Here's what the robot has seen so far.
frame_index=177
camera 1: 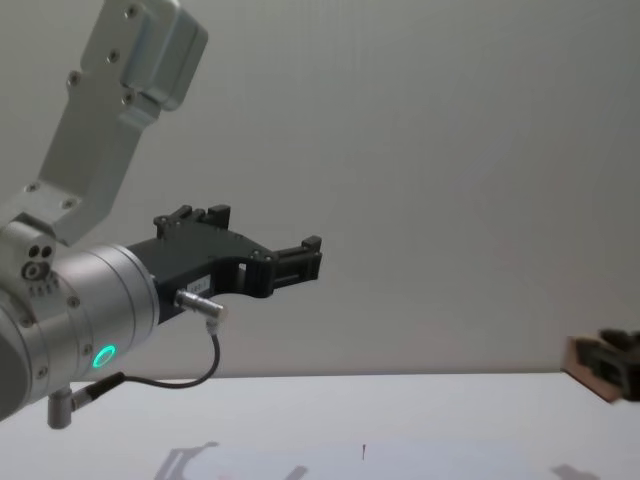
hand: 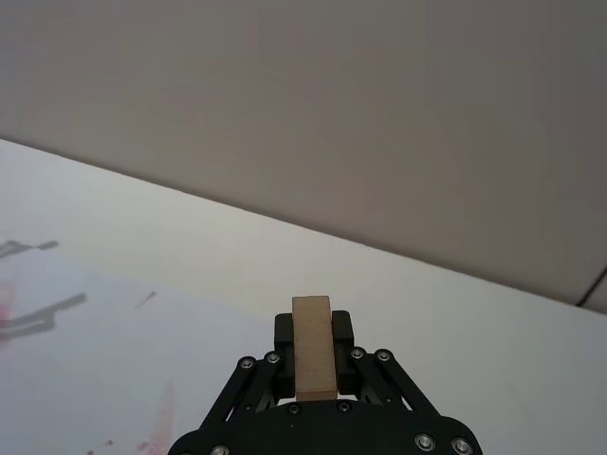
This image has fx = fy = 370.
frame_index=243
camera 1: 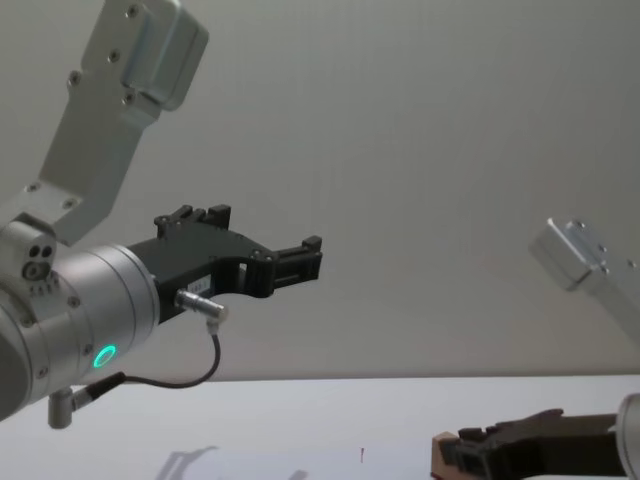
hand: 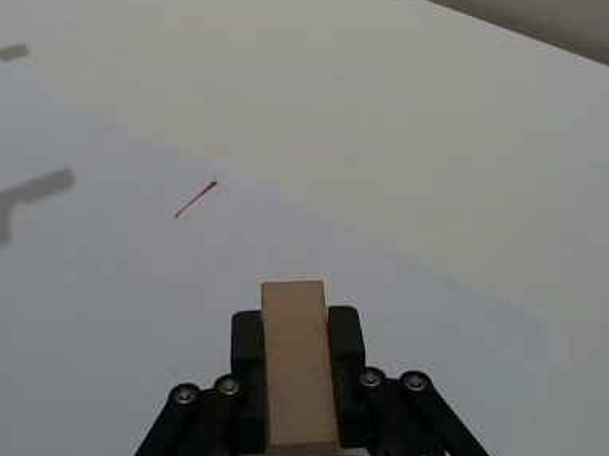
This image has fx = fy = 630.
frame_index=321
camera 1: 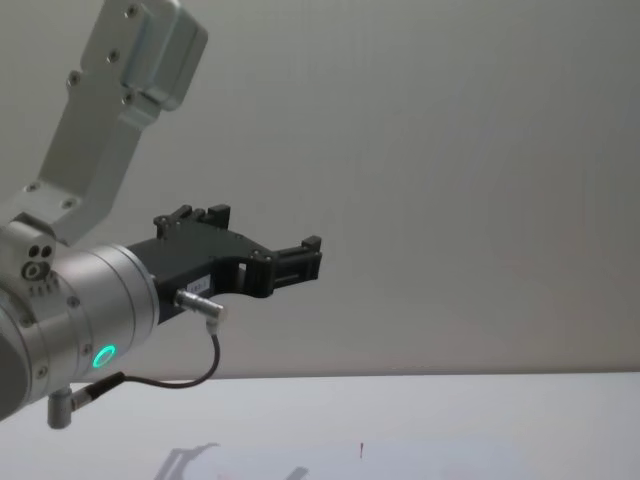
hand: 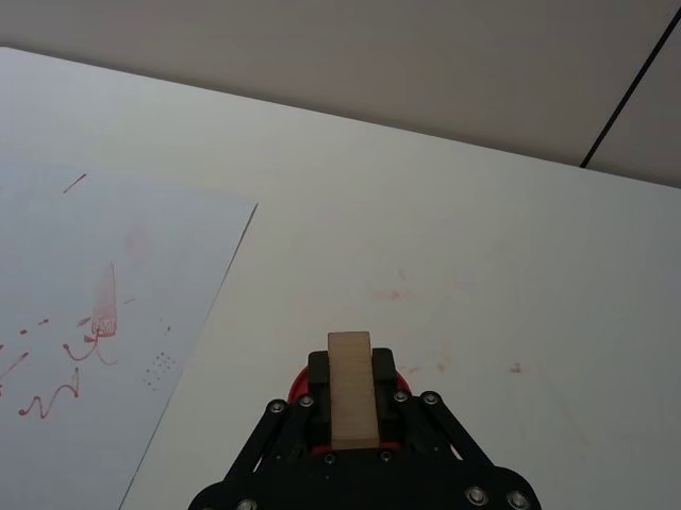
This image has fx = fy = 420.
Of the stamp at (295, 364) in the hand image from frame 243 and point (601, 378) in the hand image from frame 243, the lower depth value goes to the stamp at (295, 364) in the hand image from frame 243.
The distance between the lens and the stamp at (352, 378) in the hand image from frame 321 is 6.1 inches.
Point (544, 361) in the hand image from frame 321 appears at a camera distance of 9.8 inches.
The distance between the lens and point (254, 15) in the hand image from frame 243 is 11.2 inches.
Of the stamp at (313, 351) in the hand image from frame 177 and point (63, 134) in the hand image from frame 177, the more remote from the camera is point (63, 134) in the hand image from frame 177.
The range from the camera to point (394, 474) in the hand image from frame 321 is 4.1 inches.
